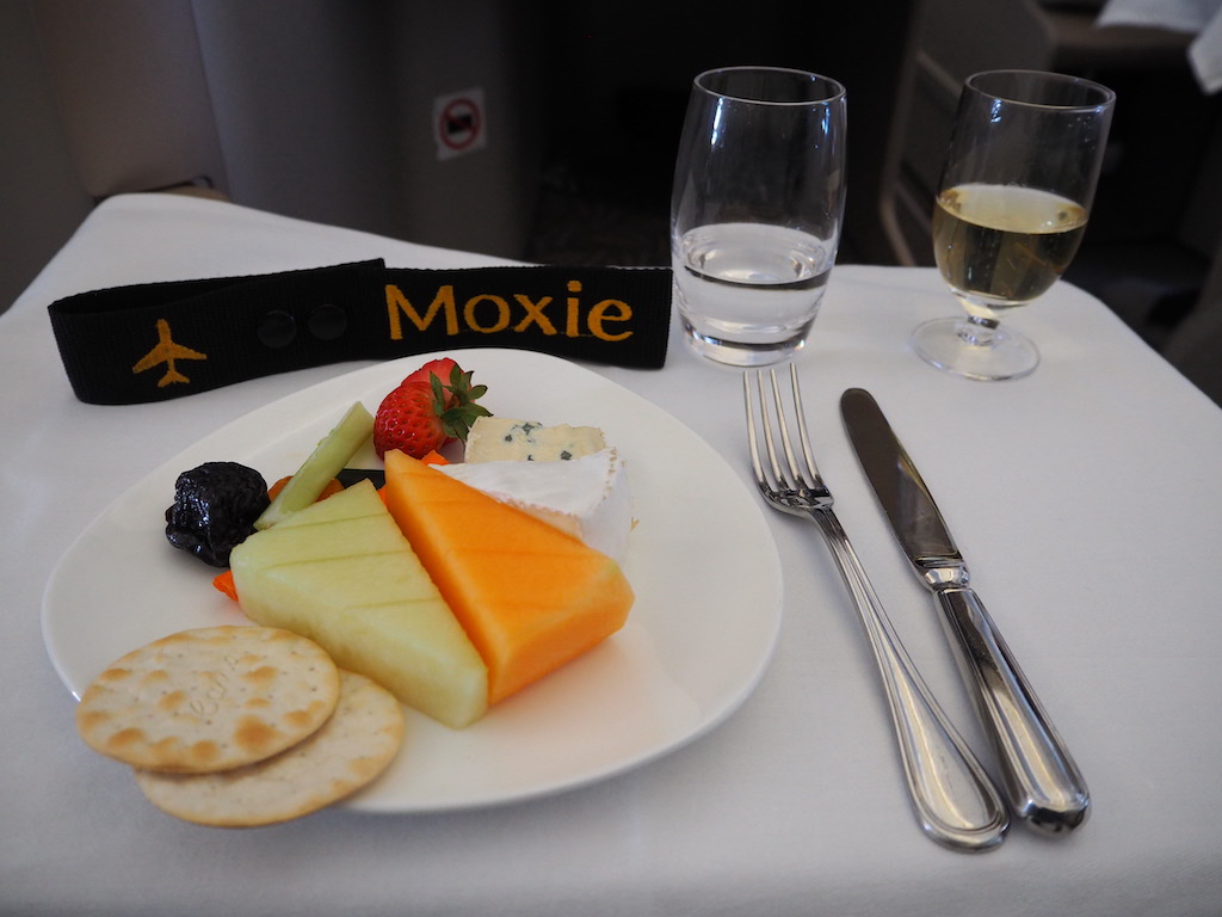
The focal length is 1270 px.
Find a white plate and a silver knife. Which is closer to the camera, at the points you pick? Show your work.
White plate: pixel (562, 711), depth ≈ 33.4 cm
Silver knife: pixel (969, 631), depth ≈ 37.2 cm
Comparison: 33.4 < 37.2
Closer to the camera: white plate
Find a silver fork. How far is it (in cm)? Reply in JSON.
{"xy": [908, 697], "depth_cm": 35.0}
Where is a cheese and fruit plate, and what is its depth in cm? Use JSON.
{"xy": [415, 594], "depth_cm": 34.6}
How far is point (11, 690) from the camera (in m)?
0.350
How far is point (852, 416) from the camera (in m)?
0.487
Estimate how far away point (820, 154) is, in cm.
46.5
